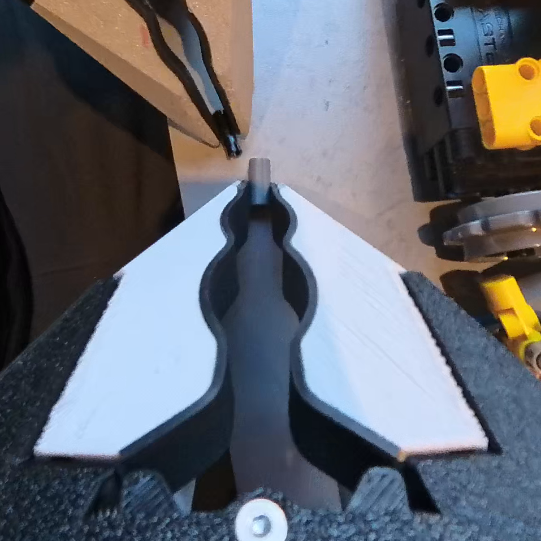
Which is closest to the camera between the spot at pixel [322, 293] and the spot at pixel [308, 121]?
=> The spot at pixel [322, 293]
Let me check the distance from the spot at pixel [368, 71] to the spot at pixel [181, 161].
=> About 7.5 cm
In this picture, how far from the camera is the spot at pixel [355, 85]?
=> About 15.9 cm
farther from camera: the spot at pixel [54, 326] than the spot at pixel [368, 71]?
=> No
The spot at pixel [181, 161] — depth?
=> About 15.3 cm
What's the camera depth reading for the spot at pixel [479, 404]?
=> About 7.2 cm
